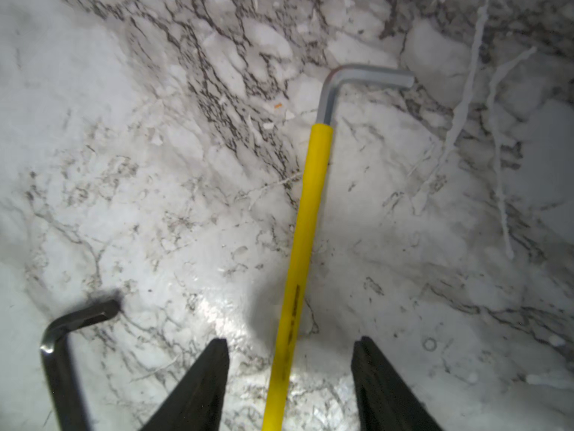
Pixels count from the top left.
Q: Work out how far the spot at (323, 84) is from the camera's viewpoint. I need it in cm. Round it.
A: 11 cm
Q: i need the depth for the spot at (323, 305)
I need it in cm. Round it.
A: 11 cm
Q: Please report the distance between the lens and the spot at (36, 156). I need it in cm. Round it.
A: 13 cm
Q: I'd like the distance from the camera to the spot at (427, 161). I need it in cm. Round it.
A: 10 cm
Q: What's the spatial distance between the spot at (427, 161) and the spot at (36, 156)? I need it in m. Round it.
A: 0.18 m
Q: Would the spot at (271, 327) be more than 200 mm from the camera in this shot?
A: no
